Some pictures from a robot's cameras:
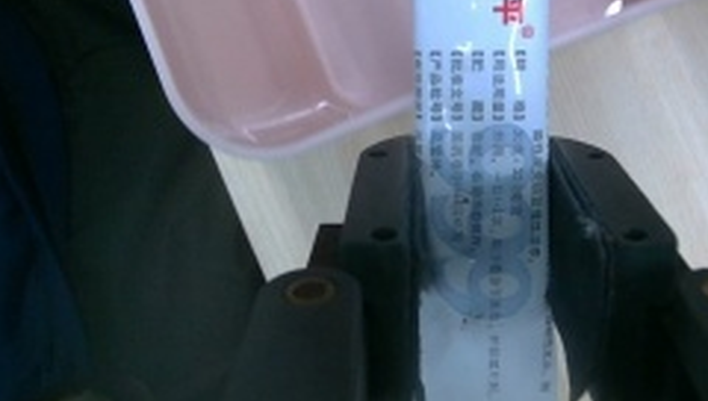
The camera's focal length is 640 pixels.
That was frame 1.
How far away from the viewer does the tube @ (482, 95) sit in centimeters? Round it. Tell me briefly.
Somewhere near 9 cm.
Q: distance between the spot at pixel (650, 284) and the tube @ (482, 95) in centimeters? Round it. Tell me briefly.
Around 4 cm, point to point.
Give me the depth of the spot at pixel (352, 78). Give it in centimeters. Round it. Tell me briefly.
I'd say 28 cm.
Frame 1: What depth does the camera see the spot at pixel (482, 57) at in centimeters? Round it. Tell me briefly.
About 9 cm.
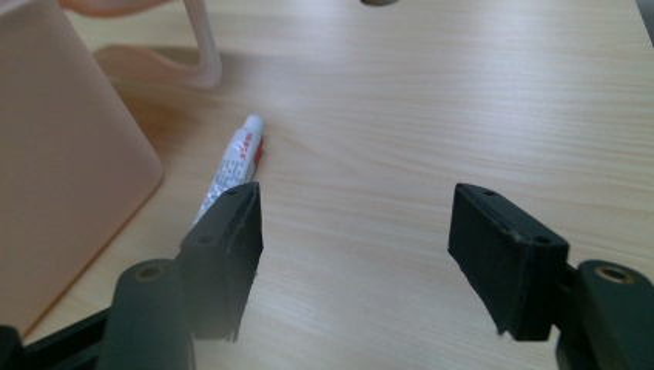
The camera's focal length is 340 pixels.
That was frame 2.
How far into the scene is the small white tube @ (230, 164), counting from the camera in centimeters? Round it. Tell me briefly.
Close to 23 cm.
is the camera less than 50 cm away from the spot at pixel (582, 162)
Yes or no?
yes
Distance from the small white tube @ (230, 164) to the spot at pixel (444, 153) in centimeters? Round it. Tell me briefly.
It's about 15 cm.
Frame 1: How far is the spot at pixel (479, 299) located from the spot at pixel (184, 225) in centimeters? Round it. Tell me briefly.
About 29 cm.
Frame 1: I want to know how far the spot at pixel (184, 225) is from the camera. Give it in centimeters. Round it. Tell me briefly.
37 cm or so.
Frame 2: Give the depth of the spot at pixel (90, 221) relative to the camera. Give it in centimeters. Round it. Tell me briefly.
The camera is 20 cm from the spot at pixel (90, 221).
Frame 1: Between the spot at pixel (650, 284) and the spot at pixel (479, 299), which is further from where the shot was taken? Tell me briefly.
That's the spot at pixel (479, 299).
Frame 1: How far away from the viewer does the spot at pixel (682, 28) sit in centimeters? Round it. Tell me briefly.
25 cm.
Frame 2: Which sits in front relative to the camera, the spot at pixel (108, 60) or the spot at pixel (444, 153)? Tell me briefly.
That would be the spot at pixel (444, 153).
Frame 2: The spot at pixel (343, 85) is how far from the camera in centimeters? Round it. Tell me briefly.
30 cm from the camera.
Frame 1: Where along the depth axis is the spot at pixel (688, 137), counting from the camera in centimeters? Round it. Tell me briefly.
Roughly 25 cm from the viewpoint.
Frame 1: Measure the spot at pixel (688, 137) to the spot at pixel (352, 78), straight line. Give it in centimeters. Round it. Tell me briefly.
I get 15 cm.
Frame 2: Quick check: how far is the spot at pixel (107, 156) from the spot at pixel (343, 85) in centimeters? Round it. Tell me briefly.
19 cm or so.
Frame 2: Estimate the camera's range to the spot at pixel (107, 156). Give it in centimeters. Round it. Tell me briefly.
20 cm.
